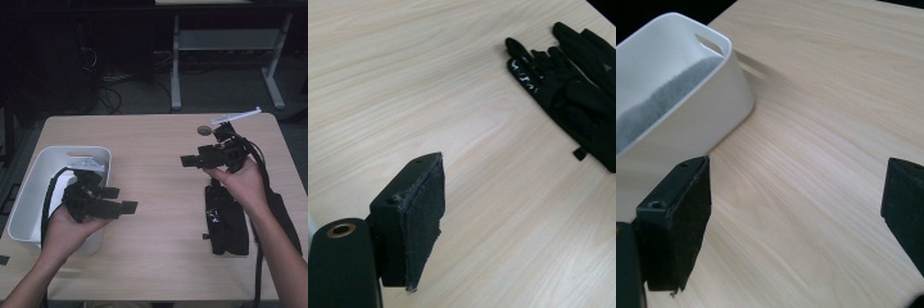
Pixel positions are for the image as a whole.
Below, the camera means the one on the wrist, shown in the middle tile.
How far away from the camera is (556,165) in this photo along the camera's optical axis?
0.296 metres

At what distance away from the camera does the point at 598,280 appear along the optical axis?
0.243 metres

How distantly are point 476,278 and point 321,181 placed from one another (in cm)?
14.9

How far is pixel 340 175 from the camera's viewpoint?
25.2 centimetres

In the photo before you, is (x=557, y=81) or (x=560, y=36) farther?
(x=560, y=36)

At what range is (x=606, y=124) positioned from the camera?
1.056 feet

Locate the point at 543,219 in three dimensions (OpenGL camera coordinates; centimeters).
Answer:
(8.0, -6.5, -26.3)

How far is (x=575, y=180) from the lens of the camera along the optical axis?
0.956 feet

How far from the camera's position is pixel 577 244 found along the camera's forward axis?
0.843ft

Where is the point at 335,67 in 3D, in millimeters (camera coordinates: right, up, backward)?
(-124, 87, -303)

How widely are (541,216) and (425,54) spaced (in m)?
0.224

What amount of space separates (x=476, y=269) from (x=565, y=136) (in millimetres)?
181

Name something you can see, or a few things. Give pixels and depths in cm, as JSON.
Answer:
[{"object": "black gloves", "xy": [594, 97], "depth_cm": 33.9}]

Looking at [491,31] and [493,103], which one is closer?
[493,103]

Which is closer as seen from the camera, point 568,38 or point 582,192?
point 582,192

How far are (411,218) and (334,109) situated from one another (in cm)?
24.0

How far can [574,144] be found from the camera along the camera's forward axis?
31.4 cm

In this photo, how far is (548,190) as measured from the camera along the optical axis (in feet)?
0.917
